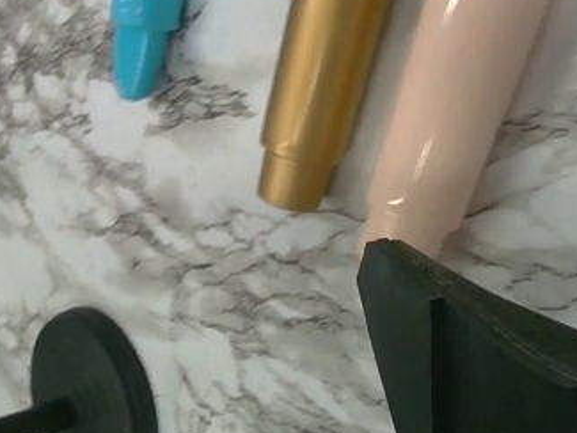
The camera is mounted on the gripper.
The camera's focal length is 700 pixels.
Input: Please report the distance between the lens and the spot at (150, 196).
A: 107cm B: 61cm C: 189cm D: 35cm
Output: D
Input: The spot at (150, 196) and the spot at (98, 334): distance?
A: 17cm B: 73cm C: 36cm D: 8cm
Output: D
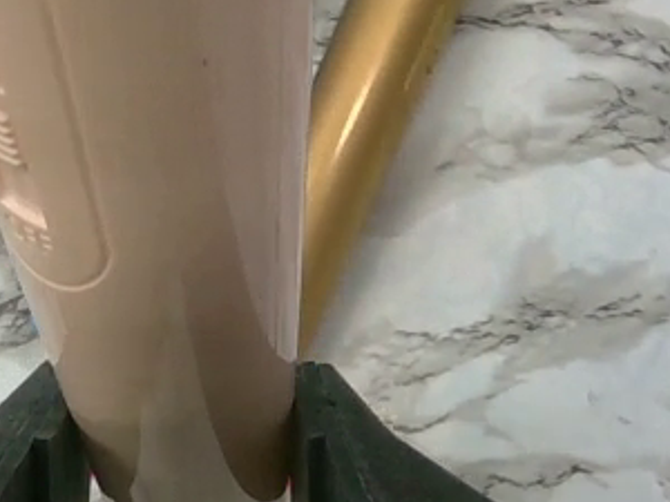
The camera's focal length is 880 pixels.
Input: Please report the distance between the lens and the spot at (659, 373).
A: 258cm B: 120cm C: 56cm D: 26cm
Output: D
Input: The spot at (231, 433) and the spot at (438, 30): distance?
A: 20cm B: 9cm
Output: A
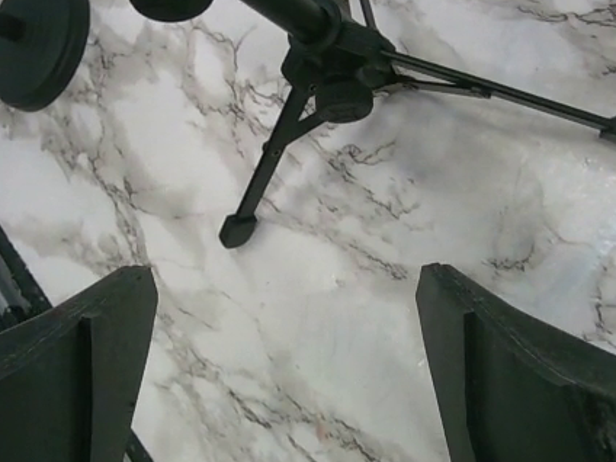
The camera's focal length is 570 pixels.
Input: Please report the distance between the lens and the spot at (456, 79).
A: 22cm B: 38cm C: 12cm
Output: A
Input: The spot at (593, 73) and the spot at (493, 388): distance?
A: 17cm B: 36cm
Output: A
